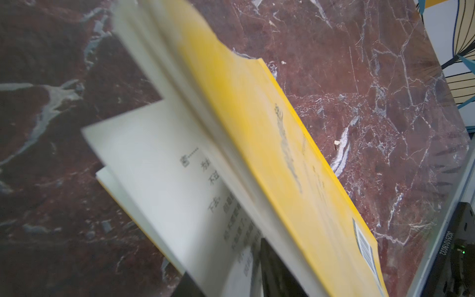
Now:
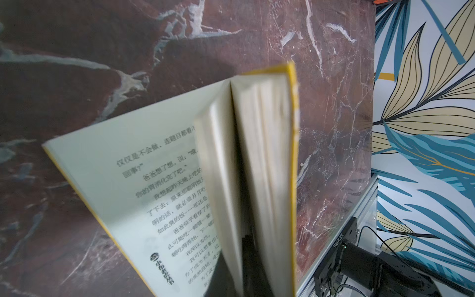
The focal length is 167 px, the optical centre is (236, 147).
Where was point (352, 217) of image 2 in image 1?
[460, 202]
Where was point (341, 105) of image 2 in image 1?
[374, 53]
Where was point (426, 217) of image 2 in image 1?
out of view
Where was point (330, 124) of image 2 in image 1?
[365, 80]
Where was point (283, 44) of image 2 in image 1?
[256, 4]
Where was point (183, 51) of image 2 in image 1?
[122, 46]
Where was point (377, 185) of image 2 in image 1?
out of view
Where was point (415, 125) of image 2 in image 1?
out of view
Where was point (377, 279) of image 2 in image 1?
out of view
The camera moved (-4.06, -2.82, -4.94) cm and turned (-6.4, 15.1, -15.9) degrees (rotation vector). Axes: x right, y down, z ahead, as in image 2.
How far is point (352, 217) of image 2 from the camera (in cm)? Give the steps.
Same point in image 1: (460, 202)
Lens distortion: small, but non-square pixels can throw off triangulation
Depth by eye ≈ 42.9 cm
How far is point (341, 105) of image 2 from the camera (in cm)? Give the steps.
Same point in image 1: (374, 53)
Lens distortion: small, but non-square pixels can throw off triangulation
Depth by eye ≈ 32.7 cm
